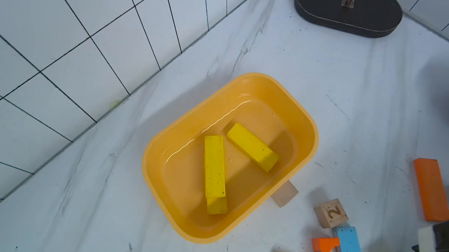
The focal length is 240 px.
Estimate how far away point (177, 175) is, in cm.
38.4
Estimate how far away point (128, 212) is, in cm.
36.8
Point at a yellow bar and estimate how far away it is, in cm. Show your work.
Position in the image: (241, 137)
Edges: (231, 128), (273, 164)
Span in the image = √((273 - 231)² + (164 - 128)²) = 55 px
True span ≈ 8.7 cm
Distance = focal length × true span / span in the image = 240 × 8.7 / 55 = 38.0 cm
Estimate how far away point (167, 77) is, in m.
0.457
